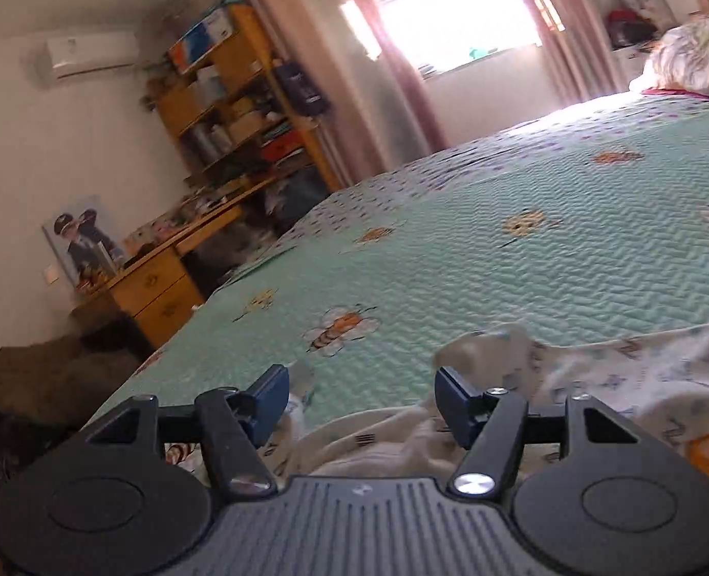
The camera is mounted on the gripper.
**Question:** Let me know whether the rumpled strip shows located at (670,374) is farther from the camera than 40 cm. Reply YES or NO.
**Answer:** NO

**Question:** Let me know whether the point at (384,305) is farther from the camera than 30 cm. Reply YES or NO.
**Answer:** YES

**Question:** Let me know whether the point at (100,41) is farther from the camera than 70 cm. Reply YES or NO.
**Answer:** YES

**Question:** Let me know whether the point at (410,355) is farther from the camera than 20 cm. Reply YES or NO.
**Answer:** YES

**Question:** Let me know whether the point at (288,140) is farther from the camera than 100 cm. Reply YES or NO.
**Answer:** YES

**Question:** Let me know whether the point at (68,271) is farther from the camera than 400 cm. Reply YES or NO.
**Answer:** NO

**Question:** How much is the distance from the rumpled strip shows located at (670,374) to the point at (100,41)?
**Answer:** 310.5 cm

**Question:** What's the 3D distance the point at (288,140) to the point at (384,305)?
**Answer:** 204.6 cm

